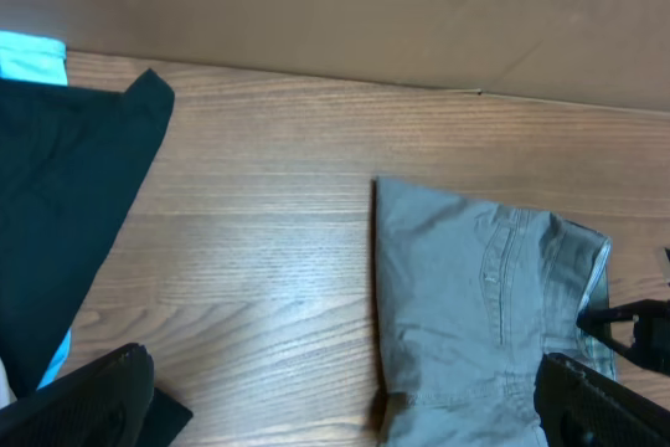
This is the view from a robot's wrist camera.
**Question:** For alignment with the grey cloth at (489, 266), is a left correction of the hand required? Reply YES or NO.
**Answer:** NO

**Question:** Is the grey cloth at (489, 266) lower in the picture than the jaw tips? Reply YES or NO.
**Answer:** NO

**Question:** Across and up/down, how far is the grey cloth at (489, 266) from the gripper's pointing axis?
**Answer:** 16.1 cm to the right / 17.0 cm down

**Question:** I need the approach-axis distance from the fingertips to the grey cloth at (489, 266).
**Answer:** ~31.8 cm

